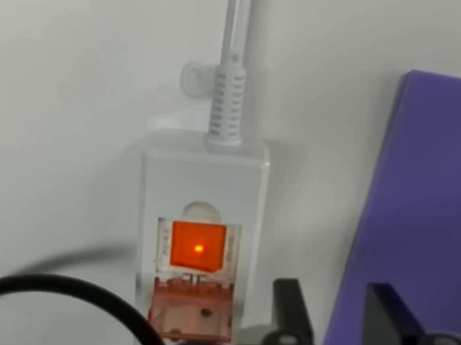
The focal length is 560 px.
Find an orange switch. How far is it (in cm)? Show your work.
Location: (195, 239)
Endpoints: (171, 244), (224, 249)
Apparent size = sqrt((224 - 171)**2 + (249 - 244)**2) = 53 px
Physical size ~ 2.1 cm
Distance from the camera = focal length * physical size / apparent size = 560 * 2.1 / 53 = 22.2 cm
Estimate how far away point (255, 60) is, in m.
0.23
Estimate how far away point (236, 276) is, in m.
0.23
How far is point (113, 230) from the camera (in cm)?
26.2
